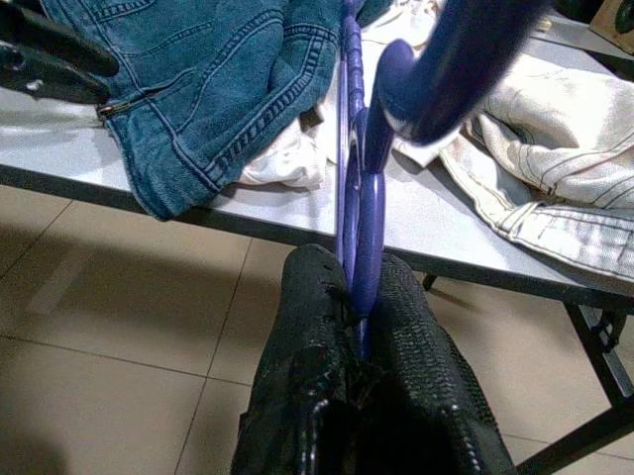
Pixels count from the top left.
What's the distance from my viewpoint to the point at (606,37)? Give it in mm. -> ~834 mm.
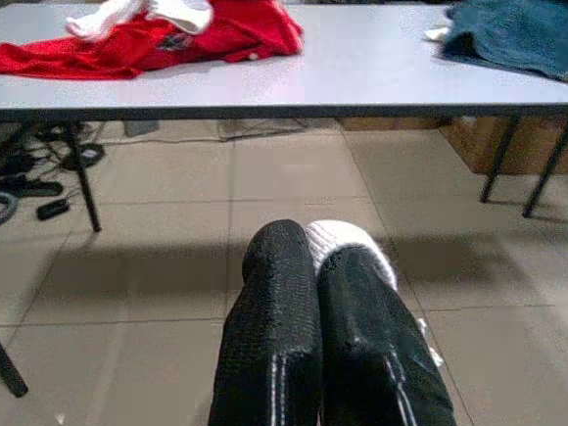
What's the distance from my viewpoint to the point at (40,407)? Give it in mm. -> ~848 mm.
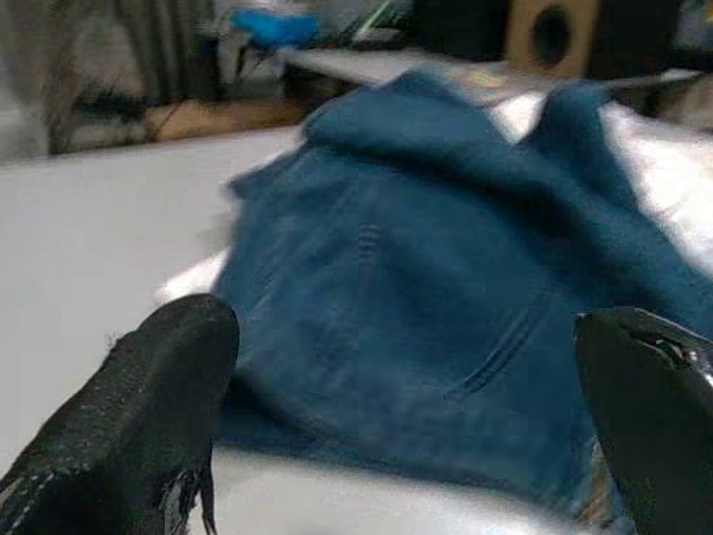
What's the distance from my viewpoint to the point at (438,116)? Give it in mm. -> ~353 mm.
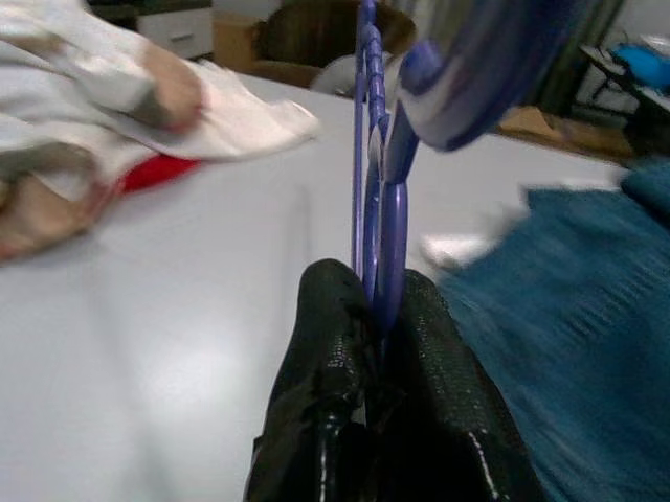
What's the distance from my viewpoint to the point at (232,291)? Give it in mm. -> ~278 mm.
